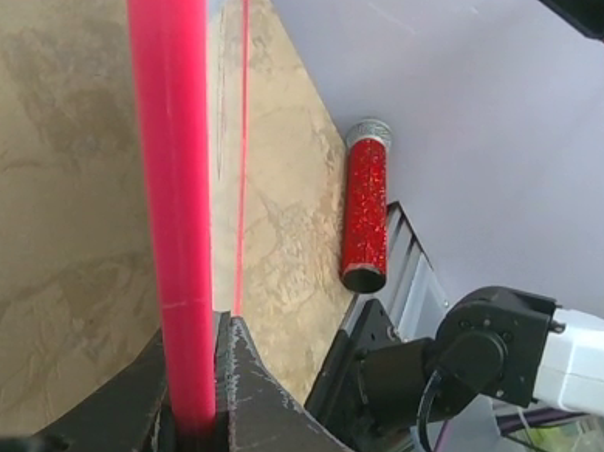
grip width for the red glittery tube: 1.5in
